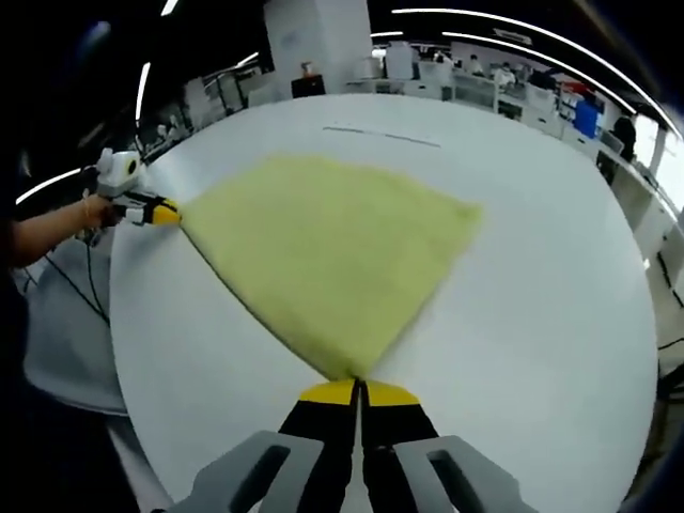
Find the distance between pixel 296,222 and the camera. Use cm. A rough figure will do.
22 cm
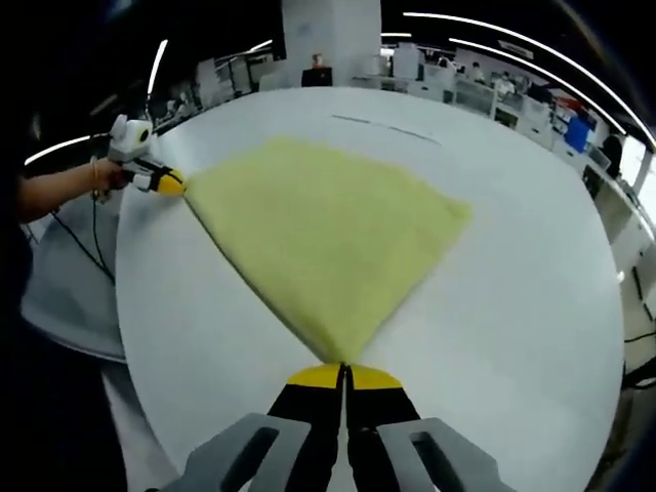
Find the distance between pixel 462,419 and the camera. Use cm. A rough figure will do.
9 cm
